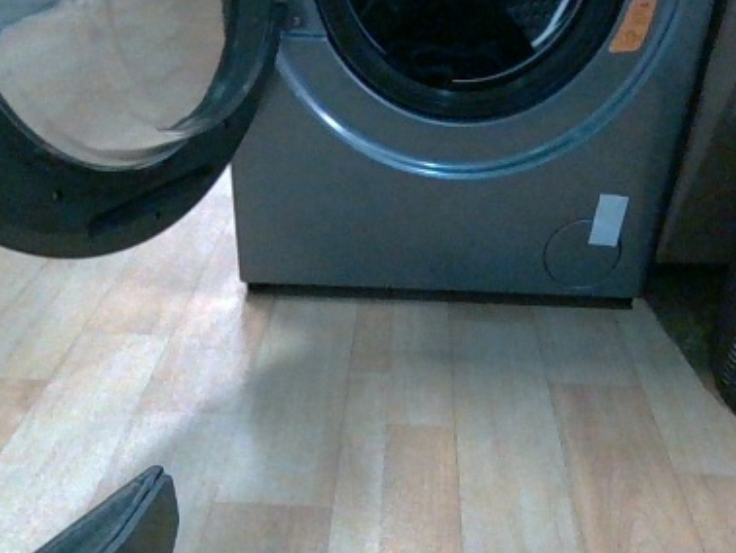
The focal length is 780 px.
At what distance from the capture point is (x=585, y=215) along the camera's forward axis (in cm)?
108.4

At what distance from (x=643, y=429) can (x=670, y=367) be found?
157mm

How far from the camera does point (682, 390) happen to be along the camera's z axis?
1010 millimetres

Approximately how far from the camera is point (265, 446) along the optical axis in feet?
2.939

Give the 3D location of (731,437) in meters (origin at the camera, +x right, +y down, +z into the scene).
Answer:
(0.454, 0.200, 0.929)

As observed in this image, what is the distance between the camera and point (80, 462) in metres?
0.864

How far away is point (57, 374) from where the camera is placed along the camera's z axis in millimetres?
1005

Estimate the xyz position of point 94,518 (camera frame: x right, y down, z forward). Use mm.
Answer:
(-31, 28, 88)

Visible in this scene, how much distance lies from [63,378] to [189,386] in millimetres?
161

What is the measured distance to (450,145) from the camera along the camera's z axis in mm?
1024

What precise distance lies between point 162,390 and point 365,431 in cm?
26.4

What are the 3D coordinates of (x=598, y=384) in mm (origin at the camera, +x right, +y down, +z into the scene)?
(310, 145, 1019)

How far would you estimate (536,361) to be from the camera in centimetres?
106.1

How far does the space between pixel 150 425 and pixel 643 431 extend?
0.601 metres

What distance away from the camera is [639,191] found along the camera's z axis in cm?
106.1

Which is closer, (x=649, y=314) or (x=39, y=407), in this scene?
(x=39, y=407)

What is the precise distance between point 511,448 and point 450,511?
0.128 m

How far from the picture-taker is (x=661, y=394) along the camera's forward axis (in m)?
1.001

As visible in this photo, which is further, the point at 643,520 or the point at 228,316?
the point at 228,316

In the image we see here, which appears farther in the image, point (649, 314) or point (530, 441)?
point (649, 314)

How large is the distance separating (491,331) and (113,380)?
52.0 cm
